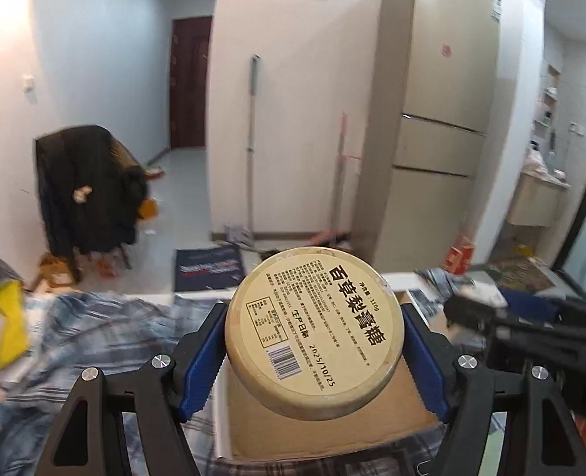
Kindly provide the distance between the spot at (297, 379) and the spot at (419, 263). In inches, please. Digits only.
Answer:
62.7
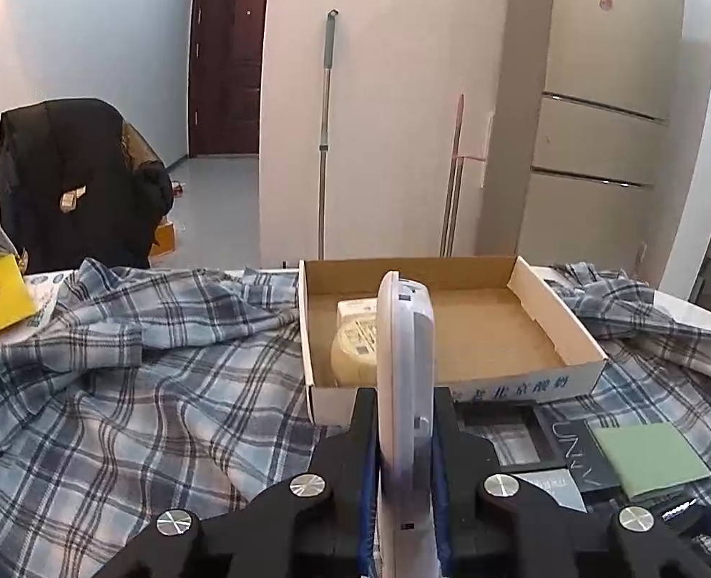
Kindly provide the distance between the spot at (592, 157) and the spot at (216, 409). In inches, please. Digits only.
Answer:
54.5
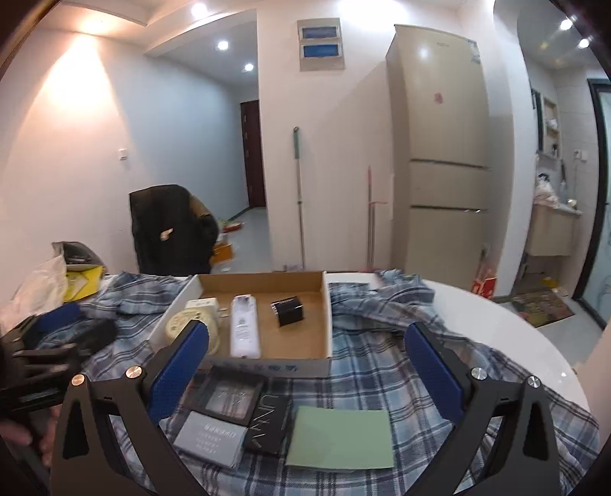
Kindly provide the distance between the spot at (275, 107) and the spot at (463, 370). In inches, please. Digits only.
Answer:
70.8
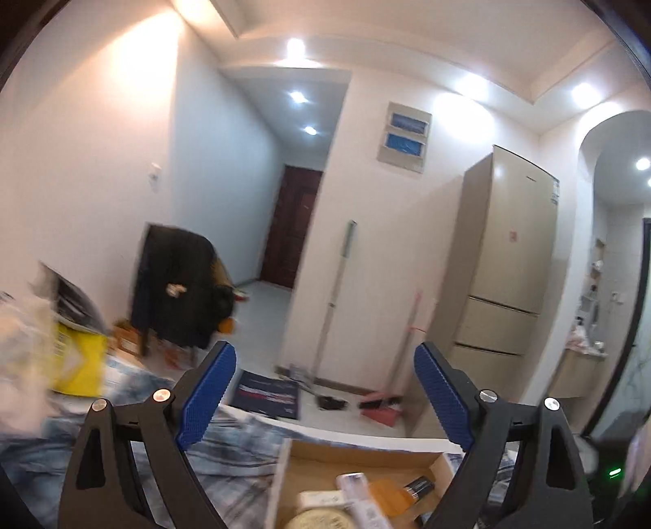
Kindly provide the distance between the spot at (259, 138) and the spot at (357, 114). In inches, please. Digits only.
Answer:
79.3
